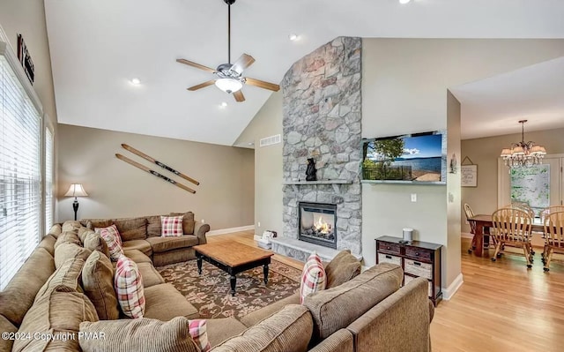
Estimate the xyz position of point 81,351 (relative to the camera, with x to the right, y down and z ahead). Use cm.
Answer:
(-71, 62, 89)

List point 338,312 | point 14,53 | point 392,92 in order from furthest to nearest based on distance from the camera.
point 392,92
point 14,53
point 338,312

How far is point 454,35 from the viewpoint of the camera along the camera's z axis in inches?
111

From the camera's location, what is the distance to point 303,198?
4984 millimetres

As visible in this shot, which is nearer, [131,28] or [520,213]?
[131,28]

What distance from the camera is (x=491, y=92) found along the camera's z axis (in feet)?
10.6

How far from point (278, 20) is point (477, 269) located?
16.4 ft

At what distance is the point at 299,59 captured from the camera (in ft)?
16.9

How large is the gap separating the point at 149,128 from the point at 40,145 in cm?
335

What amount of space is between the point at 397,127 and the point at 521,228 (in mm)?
2983

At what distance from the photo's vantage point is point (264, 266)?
11.2ft

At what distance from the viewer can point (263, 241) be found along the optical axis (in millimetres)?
5414

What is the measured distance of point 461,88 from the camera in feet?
10.2

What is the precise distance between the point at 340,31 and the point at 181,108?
344 cm

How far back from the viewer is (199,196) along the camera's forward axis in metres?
6.70

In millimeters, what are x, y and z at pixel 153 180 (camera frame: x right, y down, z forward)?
(-3069, 105, 5980)

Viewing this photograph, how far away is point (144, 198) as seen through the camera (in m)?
5.84

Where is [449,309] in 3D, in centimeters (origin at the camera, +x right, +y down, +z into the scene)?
(193, 153, 288)

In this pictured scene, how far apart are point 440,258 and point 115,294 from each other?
345 cm

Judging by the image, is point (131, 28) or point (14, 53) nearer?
point (14, 53)

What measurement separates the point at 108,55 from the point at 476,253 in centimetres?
715

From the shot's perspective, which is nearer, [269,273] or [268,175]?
[269,273]

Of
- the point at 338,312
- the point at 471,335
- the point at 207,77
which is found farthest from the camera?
the point at 207,77
